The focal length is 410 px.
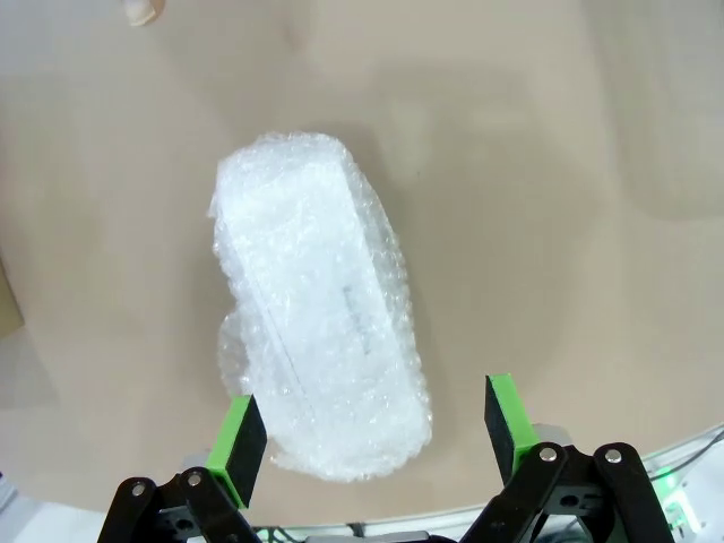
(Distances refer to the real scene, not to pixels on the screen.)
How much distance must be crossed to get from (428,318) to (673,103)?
205 mm

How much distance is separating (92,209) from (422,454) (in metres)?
0.29

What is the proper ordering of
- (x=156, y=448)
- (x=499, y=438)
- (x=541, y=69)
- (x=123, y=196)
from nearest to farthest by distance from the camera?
(x=499, y=438) < (x=541, y=69) < (x=123, y=196) < (x=156, y=448)

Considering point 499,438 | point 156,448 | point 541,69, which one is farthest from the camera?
point 156,448

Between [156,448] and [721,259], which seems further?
[156,448]

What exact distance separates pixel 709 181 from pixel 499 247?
6.18 inches

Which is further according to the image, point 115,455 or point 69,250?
point 115,455

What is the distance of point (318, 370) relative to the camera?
15.8 cm

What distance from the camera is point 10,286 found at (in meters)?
0.26

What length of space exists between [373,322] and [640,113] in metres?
0.20

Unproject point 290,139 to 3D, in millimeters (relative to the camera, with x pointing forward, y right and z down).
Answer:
(145, -28, -51)

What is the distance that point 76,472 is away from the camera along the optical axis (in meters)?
0.33

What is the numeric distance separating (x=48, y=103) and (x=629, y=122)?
1.252ft

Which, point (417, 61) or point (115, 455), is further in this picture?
point (115, 455)

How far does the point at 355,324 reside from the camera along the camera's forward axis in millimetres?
154

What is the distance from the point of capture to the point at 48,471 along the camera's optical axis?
340 millimetres

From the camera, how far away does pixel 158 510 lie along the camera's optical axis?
8.4 centimetres

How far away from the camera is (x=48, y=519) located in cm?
98.0

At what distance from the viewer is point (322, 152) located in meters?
0.14

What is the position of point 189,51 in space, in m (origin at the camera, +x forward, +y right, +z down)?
(0.198, -0.102, -0.132)

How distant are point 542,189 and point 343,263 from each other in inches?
5.10

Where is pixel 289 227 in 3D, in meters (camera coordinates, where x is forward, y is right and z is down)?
(0.141, -0.027, -0.018)

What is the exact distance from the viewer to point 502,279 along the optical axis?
227 millimetres
